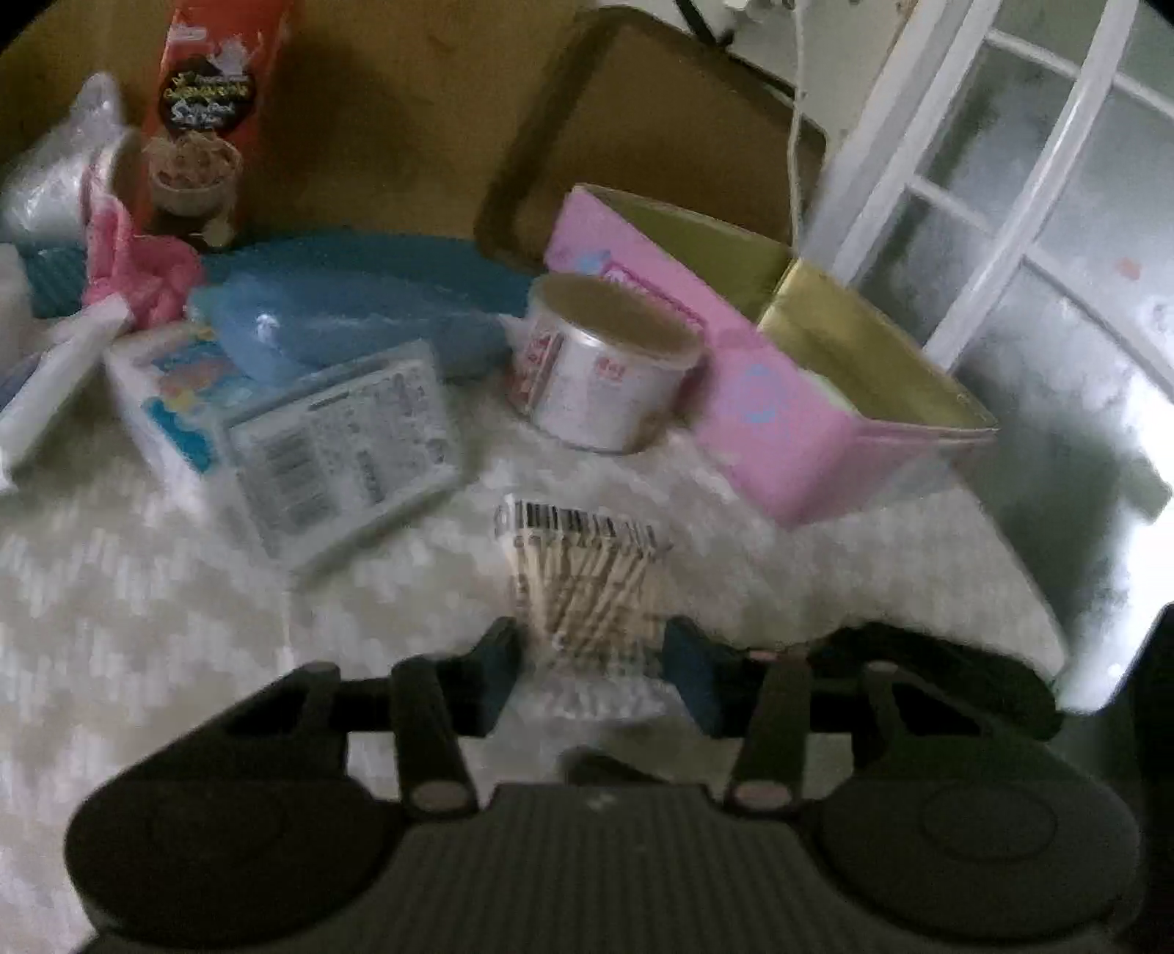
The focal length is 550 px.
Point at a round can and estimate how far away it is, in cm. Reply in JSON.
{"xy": [602, 368], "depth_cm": 22.1}
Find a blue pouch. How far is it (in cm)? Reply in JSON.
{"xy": [352, 309], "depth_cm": 16.7}
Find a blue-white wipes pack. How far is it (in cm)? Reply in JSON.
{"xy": [181, 410], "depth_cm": 13.1}
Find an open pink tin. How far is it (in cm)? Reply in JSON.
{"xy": [770, 412], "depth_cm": 25.1}
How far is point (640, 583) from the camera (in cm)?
16.5
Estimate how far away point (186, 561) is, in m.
0.134
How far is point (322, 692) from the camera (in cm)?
8.1
